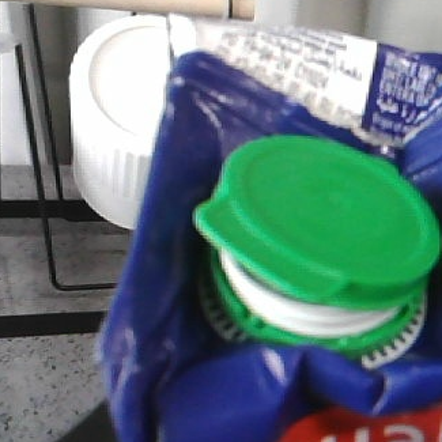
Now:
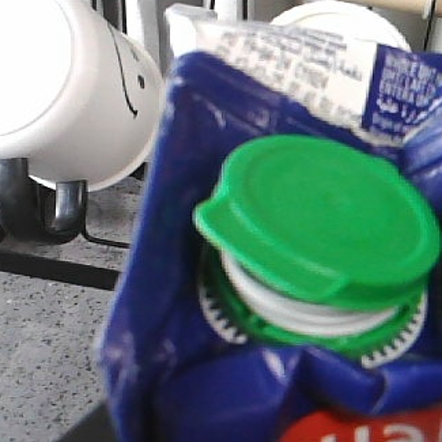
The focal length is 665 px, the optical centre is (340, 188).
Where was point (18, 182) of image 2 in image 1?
out of view
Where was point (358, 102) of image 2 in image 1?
moved
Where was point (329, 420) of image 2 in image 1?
moved
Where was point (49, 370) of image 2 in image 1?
out of view
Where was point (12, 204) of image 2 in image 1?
out of view
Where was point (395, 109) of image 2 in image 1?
moved
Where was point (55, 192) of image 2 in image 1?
out of view
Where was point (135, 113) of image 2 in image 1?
out of view
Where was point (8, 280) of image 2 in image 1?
out of view
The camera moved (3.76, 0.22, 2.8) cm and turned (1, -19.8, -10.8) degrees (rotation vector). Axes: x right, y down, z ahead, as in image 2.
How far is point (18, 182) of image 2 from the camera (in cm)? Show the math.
In image 1: out of view, so can't triangulate
Depth ≈ 28.7 cm
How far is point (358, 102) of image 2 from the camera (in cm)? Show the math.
In image 1: it moved, so can't triangulate
Depth ≈ 9.8 cm
